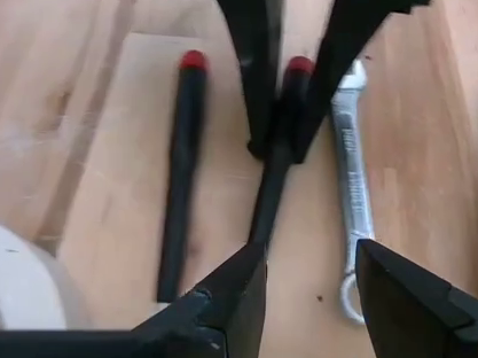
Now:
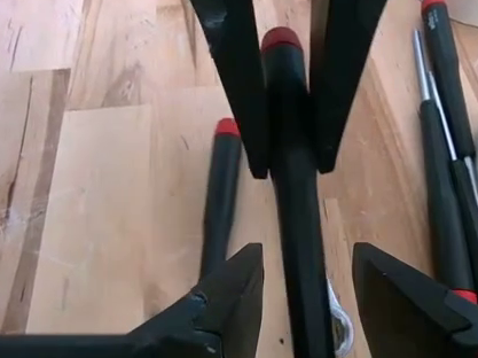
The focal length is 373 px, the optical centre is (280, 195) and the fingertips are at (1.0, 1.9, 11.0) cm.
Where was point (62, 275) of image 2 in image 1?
[106, 192]
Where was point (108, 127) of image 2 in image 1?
[171, 56]
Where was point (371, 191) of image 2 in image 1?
[432, 168]
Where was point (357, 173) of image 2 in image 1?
[418, 148]
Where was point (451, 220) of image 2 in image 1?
out of view
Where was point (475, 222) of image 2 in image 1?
out of view
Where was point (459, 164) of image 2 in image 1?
out of view
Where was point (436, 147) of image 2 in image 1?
out of view
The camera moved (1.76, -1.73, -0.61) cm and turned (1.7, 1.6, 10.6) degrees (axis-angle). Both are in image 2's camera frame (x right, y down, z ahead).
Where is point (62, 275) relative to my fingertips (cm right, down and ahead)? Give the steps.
Same point in image 1: (106, 192)
Lens distortion: small
Without the rotation = (106, 192) rotated by (-1.7, -1.6, -10.6) degrees = (96, 237)
Disparity in y = 237 − 275 = -38 px
Pixels from centre = 237 − 195 = 42 px
Depth = (focal length × move down − pixels from centre × move ahead) ÷ disparity = (373 × (-1.73) − 42 × (-0.61)) ÷ (-38) = (-645.29 − (-25.62)) ÷ (-38) = -619.67 ÷ (-38) = 16.3 cm
Right of the camera = (x − centre x) × depth ÷ focal length = (62 − 280) × 16.3 ÷ 373 = -9.5 cm
Down from the camera = (y − centre y) × depth ÷ focal length = (275 − 195) × 16.3 ÷ 373 = 3.5 cm
From the fingertips = (right, down, depth) − fingertips = (-9.5, 3.5, 16.3) − (1.0, 1.9, 11.0) = (-10.5, 1.6, 5.3) cm
If I closed now, would that point be between the fingertips? no
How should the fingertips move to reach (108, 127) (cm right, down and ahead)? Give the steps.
Same point in image 1: (171, 56)
Lens distortion: small
Without the rotation = (171, 56) rotated by (-1.7, -1.6, -10.6) degrees = (138, 90)
Disparity in y = 90 − 127 = -37 px
Pixels from centre = 90 − 195 = -105 px
Depth = (focal length × move down − pixels from centre × move ahead) ÷ disparity = (373 × (-1.73) − (-105) × (-0.61)) ÷ (-37) = (-645.29 − 64.05) ÷ (-37) = -709.34 ÷ (-37) = 19.2 cm
Right of the camera = (x − centre x) × depth ÷ focal length = (108 − 280) × 19.2 ÷ 373 = -8.9 cm
Down from the camera = (y − centre y) × depth ÷ focal length = (127 − 195) × 19.2 ÷ 373 = -3.5 cm
From the fingertips = (right, down, depth) − fingertips = (-8.9, -3.5, 19.2) − (1.0, 1.9, 11.0) = (-9.9, -5.4, 8.2) cm
If I closed now, would that point be between the fingertips? no
